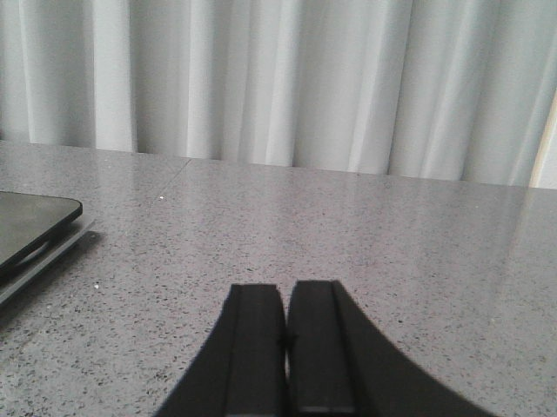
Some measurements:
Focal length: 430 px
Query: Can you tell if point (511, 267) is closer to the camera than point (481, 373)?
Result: no
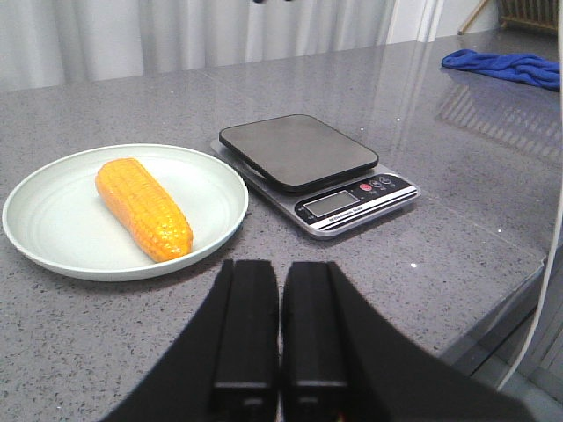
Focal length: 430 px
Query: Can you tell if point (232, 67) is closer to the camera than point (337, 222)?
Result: no
